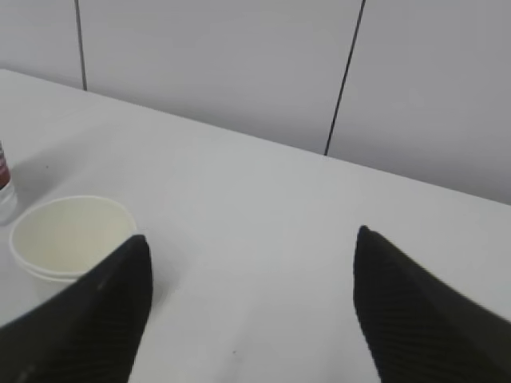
Which side of the frame, right or left, holds the cup? left
To move the cup to the centre of the picture, should it be slid right or left? right
